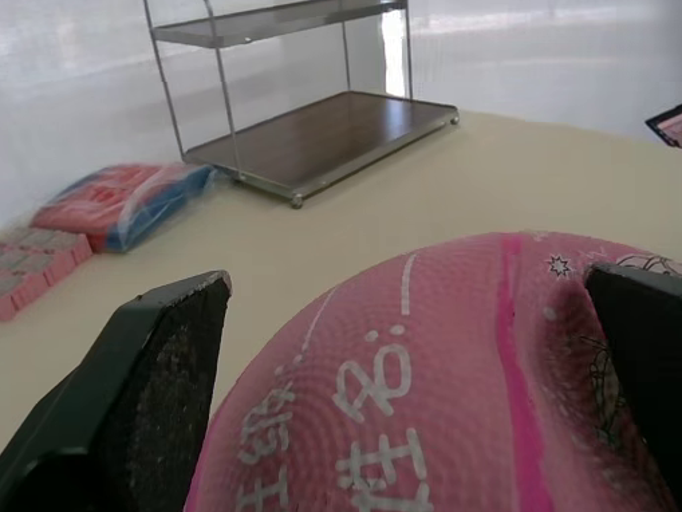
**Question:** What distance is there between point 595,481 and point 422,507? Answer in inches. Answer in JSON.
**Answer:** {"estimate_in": 1.0}

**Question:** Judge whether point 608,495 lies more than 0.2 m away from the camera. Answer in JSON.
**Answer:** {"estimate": false}

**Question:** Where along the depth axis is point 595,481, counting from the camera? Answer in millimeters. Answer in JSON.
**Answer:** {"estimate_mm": 74}

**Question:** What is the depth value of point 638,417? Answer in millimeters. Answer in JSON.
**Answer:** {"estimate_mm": 83}

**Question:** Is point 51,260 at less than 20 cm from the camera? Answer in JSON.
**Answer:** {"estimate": false}

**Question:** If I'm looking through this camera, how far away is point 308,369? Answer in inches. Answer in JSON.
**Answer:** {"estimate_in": 3.7}

